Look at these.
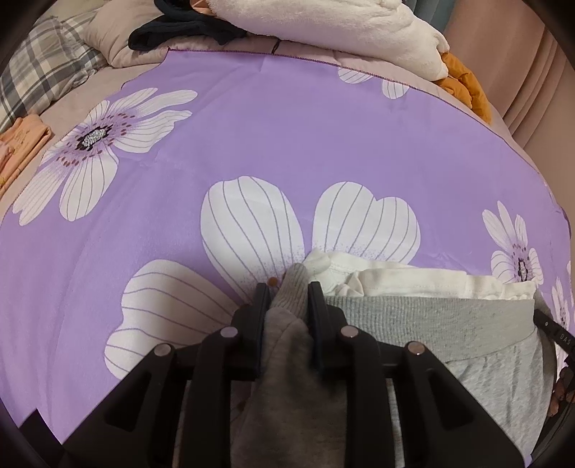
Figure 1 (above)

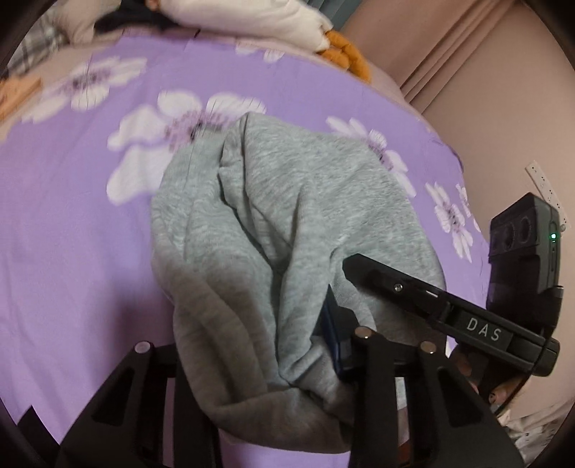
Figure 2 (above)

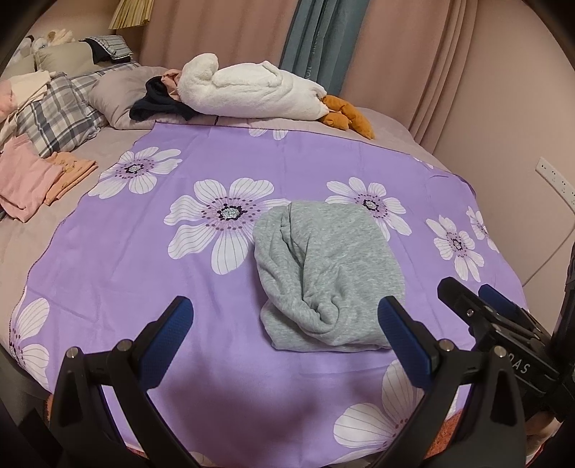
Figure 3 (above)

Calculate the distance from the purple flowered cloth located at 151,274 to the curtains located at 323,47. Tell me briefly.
Best guess: 57.4 inches.
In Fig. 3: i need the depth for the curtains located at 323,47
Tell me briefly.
38.4 inches.
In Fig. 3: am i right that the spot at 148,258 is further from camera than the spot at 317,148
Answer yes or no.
No
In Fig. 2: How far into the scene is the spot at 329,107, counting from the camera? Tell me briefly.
Maybe 17.7 inches.
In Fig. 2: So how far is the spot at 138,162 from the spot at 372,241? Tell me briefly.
I get 8.8 inches.
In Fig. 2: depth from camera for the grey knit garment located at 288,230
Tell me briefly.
Maybe 4.6 inches.
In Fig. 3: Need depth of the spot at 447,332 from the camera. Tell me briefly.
11.3 inches.
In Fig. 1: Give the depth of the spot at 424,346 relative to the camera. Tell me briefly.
I'd estimate 2.6 inches.
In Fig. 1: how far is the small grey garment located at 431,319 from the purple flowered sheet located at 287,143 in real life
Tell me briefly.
~7.3 inches
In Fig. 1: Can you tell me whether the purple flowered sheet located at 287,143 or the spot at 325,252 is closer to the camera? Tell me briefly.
That's the spot at 325,252.
